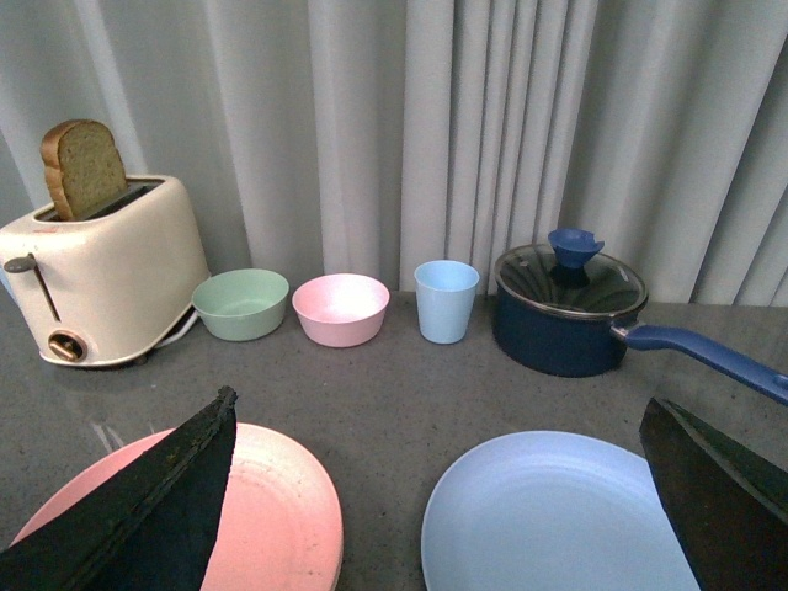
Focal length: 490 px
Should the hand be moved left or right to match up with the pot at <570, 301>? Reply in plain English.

In the photo, the pot at <570, 301> is found to the right of the gripper.

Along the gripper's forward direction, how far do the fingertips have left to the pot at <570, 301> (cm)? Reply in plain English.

In the pointing direction, the distance still to close between the jaws and the pot at <570, 301> is 36.9 centimeters.

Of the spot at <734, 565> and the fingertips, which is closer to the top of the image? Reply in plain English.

The fingertips are nearer the top of the image than the spot at <734, 565>.

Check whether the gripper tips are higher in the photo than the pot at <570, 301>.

No.

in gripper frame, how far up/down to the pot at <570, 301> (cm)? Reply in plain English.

For the arm to point straight at the pot at <570, 301>, its up/down shift in the gripper frame is 18.7 centimeters down.

